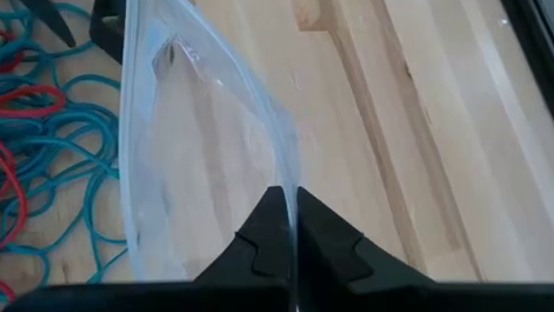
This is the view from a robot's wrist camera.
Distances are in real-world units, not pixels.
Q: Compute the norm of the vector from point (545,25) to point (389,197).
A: About 0.241 m, straight-line.
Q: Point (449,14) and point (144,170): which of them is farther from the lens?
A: Point (449,14) is farther.
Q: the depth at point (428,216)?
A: Looks like 0.271 m.
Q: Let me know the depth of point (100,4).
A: The depth is 0.210 m.
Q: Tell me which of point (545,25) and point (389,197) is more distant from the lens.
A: Point (545,25) is further.
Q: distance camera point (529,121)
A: 0.336 m, roughly.
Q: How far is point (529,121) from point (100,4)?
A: That's roughly 0.346 m.
